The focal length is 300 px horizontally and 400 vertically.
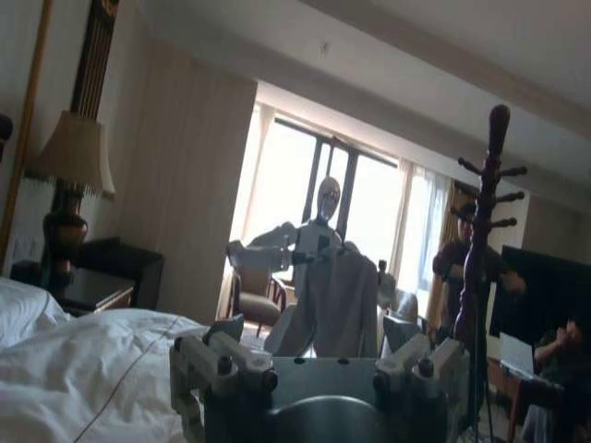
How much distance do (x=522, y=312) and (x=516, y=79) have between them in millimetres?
2226

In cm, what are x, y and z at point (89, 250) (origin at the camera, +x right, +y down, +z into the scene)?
(-173.5, 16.3, 244.2)

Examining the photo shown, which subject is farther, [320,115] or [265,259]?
[320,115]

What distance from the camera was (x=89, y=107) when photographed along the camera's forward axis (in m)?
2.160

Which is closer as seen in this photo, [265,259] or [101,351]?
[101,351]

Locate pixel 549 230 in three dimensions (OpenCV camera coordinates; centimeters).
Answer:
(365.3, 6.8, 438.6)

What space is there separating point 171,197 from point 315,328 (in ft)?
7.779

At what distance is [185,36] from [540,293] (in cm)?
476.4

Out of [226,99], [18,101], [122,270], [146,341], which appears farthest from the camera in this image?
[226,99]

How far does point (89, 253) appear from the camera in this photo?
2.385 metres

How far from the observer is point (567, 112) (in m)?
2.930

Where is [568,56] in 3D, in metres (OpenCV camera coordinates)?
(2.131, -1.000, 2.394)

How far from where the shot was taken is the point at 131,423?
2.488ft

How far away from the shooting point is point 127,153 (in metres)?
3.041

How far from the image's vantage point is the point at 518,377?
3.107 m

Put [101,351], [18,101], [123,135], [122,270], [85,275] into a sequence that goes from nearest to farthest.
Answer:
[101,351] → [18,101] → [85,275] → [122,270] → [123,135]

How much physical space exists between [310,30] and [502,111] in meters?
1.899

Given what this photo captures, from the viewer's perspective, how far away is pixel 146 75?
10.337ft

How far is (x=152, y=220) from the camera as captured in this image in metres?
3.161

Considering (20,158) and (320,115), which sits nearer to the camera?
(20,158)

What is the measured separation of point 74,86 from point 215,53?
5.086 feet

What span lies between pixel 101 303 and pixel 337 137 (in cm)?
384.7

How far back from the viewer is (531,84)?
2.801 m
